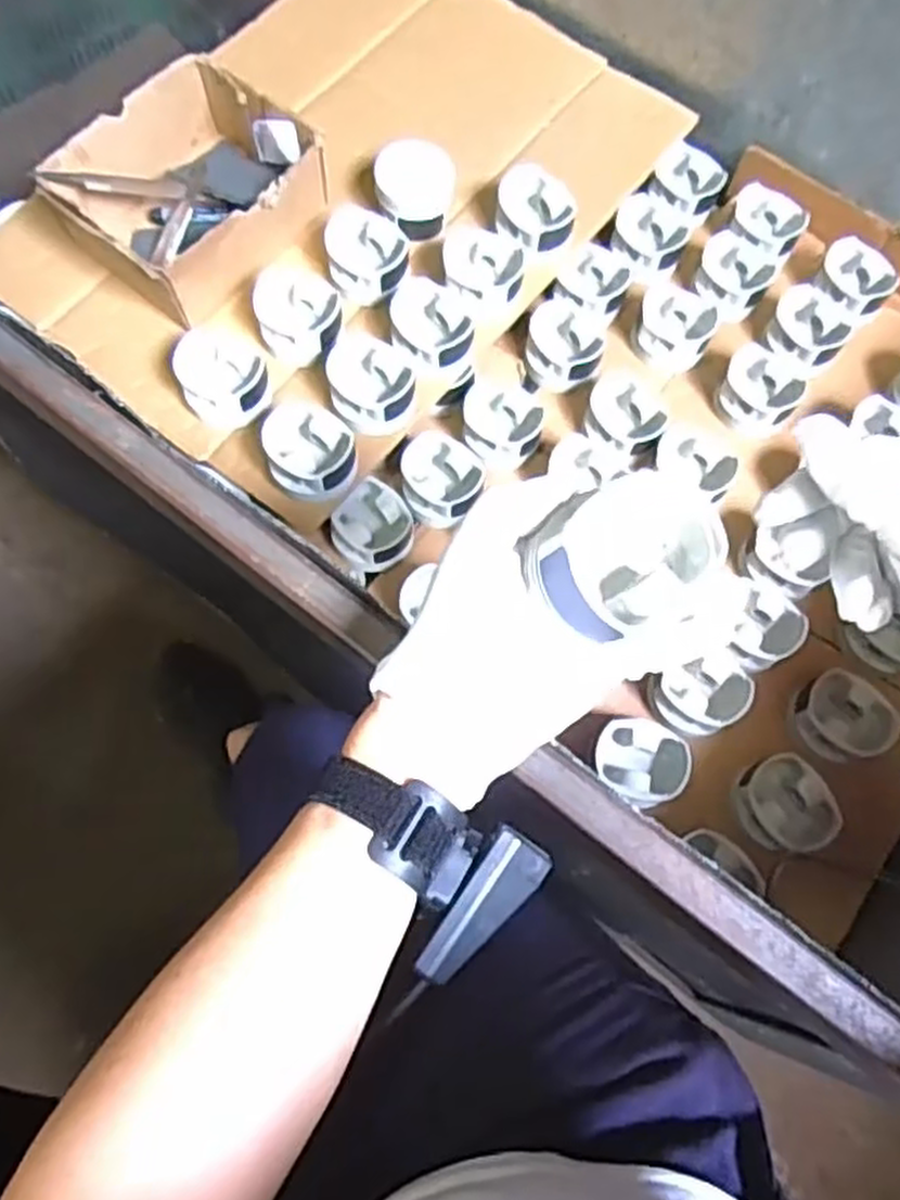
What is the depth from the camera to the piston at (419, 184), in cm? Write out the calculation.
Edge pixels: (415, 139), (415, 242)
Actual size across the view ≈ 10.0 cm
Size in pixels = 242 - 139 = 103 px
Focal length ≈ 840 px
Distance from the camera = focal length * actual size / size in pixels = 840 * 10.0 / 103 = 81.6 cm
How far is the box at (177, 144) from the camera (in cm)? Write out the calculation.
Edge pixels: (100, 261), (278, 106)
Actual size across the view ≈ 22.2 cm
Size in pixels = sqrt((278 - 100)^2 + (261 - 106)^2) = 236 px
Distance from the camera = focal length * actual size / size in pixels = 840 * 22.2 / 236 = 79.0 cm
